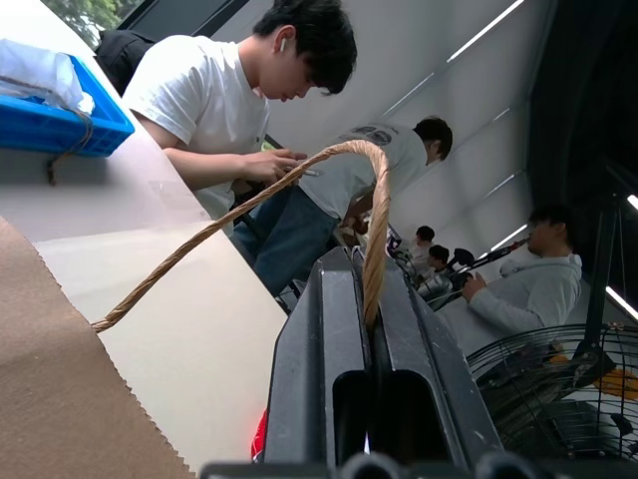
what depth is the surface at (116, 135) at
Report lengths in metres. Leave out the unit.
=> 0.485
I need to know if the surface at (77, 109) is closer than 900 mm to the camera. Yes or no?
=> Yes
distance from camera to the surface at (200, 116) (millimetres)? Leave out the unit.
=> 896
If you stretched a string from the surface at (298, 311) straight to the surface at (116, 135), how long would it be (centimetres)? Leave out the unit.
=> 50.5
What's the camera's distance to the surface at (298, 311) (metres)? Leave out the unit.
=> 0.070
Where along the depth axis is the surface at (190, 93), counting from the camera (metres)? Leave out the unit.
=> 0.845
